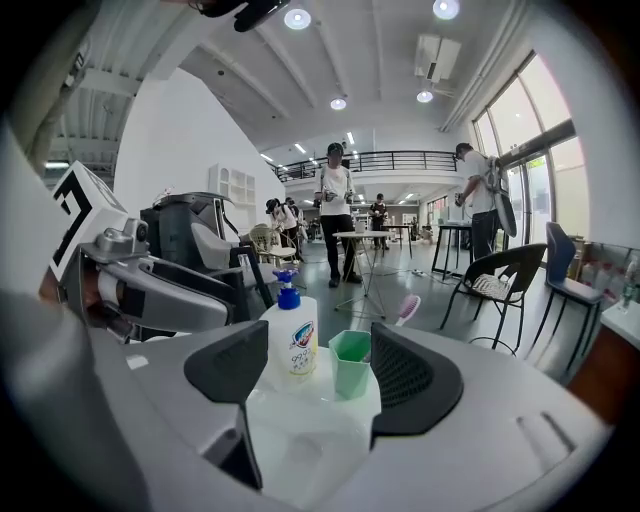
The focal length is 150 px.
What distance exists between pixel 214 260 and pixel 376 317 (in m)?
1.19

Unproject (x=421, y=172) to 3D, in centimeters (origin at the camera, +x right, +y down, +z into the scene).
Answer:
(350.4, -273.3, 433.5)

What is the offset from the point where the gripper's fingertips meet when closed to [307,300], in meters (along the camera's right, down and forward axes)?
(-0.013, 0.022, 0.116)

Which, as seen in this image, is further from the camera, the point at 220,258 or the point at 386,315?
the point at 386,315

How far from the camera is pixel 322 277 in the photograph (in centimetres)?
208.4

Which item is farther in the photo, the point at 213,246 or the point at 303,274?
the point at 303,274

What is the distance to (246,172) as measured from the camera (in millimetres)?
2887

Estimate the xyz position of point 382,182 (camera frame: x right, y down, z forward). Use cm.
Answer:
(219.1, -242.9, 486.5)

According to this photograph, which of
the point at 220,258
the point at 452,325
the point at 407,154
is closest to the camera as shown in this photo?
the point at 220,258

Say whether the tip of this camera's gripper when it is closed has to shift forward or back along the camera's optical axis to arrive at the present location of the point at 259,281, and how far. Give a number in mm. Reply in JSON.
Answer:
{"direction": "forward", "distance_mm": 668}

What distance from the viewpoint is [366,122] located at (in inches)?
185.02

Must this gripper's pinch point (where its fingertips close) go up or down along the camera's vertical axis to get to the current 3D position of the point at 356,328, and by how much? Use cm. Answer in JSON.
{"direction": "down", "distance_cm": 50.1}

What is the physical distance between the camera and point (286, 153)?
6585 millimetres

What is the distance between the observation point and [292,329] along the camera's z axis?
0.17 m

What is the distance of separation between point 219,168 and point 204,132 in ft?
2.44

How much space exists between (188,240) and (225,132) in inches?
106.54

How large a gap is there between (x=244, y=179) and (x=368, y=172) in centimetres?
416.1

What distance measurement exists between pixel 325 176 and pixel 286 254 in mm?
958

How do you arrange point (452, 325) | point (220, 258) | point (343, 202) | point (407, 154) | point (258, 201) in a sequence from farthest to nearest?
point (407, 154), point (258, 201), point (343, 202), point (452, 325), point (220, 258)

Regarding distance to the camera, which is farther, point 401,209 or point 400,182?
point 401,209

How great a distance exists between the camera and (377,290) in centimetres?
158.3

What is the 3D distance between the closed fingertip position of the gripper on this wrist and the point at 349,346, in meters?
0.15

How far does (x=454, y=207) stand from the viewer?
165.06 inches

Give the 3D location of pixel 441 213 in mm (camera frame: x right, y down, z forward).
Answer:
(4789, -1493, 4968)

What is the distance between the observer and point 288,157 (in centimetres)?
671.3

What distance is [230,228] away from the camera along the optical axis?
1313 mm

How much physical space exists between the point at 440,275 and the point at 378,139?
17.963ft
